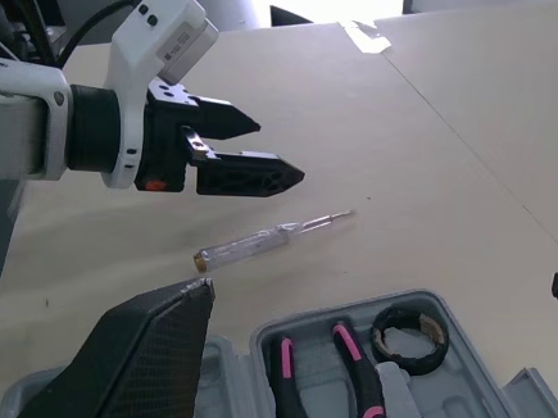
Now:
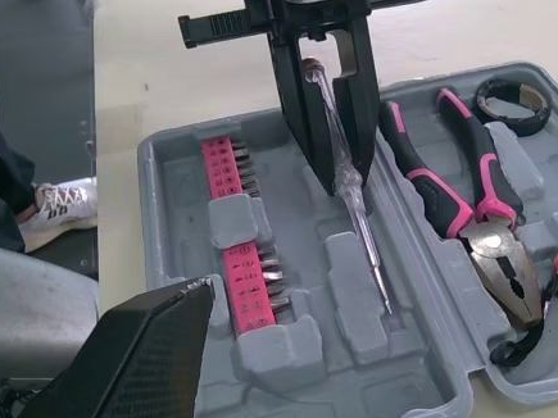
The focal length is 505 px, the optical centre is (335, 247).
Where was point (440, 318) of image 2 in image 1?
out of view
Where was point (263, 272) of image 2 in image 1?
out of view
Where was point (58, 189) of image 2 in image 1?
hidden
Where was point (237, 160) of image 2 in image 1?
hidden
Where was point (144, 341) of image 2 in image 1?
on the gripper
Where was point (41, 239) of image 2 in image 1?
out of view
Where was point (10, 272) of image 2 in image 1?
out of view
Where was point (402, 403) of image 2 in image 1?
out of view
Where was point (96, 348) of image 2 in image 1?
on the gripper
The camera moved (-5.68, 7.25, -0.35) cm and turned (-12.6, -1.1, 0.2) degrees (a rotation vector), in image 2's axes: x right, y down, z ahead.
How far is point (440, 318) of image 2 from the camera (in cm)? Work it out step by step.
Same point in image 1: out of view, so can't triangulate
Depth by eye ≈ 21.0 cm
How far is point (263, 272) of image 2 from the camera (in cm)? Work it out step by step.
Same point in image 1: out of view, so can't triangulate
Depth by eye ≈ 23.4 cm
